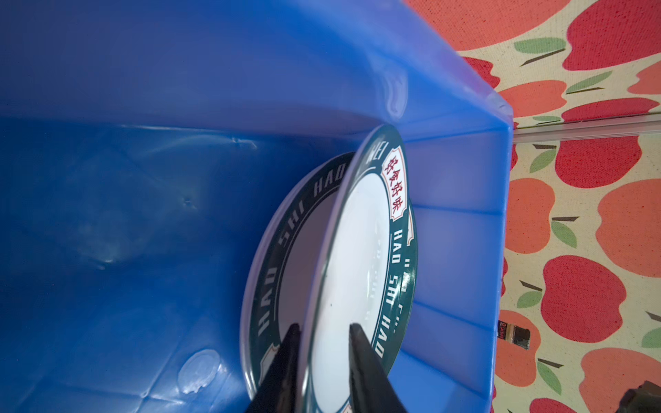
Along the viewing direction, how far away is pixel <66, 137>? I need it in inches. It's roughly 3.1 in from the lens.
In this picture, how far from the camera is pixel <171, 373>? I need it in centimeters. The camera is 10.6 cm from pixel <171, 373>.
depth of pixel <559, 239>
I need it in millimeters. Its depth is about 569 mm.
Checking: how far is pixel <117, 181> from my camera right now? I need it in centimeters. It's about 8.9 cm away.
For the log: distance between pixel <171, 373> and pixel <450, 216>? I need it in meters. Just about 0.218 m.
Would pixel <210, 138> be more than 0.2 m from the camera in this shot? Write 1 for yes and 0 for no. 0
